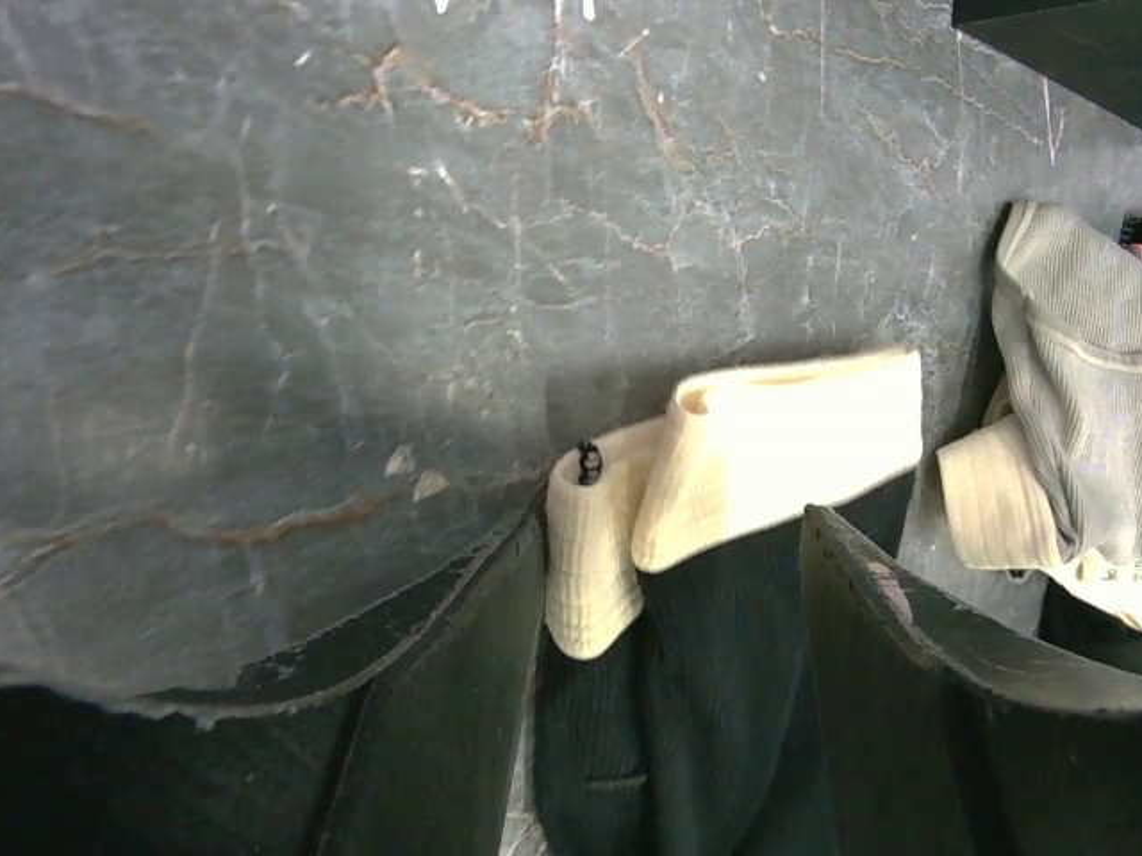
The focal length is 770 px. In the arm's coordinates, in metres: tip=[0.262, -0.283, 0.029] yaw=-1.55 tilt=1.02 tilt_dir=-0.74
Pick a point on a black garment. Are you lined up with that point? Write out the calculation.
Black garment: pixel (677, 748)
Going straight down, the gripper lands at: (618, 512)
Error right in the picture ≈ 0.017 m
Error up in the picture ≈ -0.063 m
Picture right, in the arm's axes = (cos(yaw), sin(yaw)) = (cos(-1.55), sin(-1.55)) = (0.021, -1.000)
Picture up, in the arm's axes = (-sin(yaw), cos(yaw)) = (1.000, 0.021)
Move = error right × picture right + error up × picture up = 0.017 × (0.021, -1.000) + (-0.063) × (1.000, 0.021) = (-0.063, -0.018) m
New position = tip + move = (0.262, -0.283) + (-0.063, -0.018) = (0.199, -0.301) m
Distance to move = √((-0.063)² + (-0.018)²) = 0.066 m
Lined up (within 0.02 m)? 0.066 ≥ 0.02, so no
